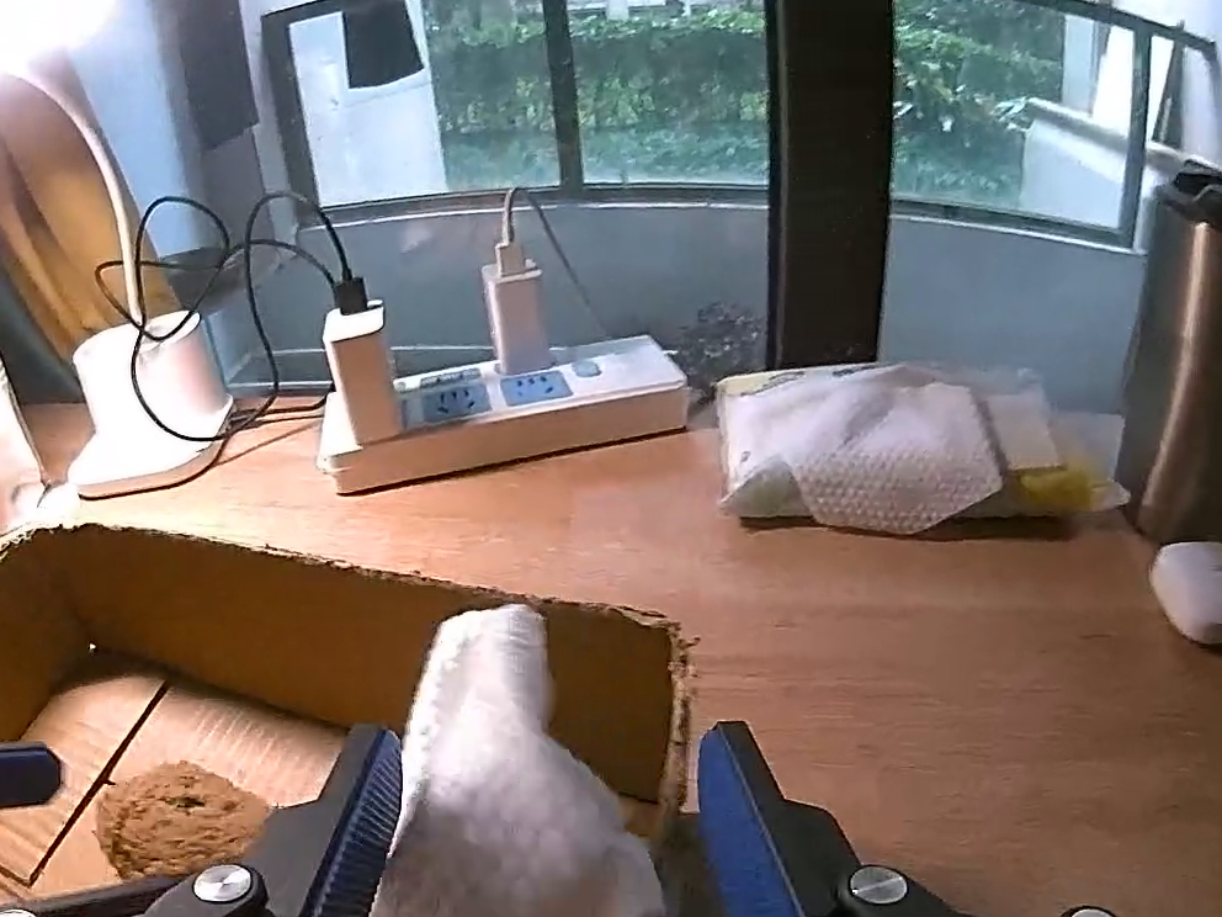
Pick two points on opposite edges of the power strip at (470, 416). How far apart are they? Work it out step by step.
Actual size: about 19.1 cm
Opposite edges: (319, 446), (683, 376)
Apparent size = sqrt((683 - 319)^2 + (446 - 376)^2) = 371 px
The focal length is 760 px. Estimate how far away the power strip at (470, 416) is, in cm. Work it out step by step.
Distance from the camera = focal length * actual size / apparent size = 760 * 19.1 / 371 = 39.1 cm
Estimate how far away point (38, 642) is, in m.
0.26
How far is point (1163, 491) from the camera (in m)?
0.27
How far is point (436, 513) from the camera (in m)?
0.36
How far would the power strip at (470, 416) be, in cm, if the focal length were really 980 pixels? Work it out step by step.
Distance from the camera = focal length * actual size / apparent size = 980 * 19.1 / 371 = 50.5 cm
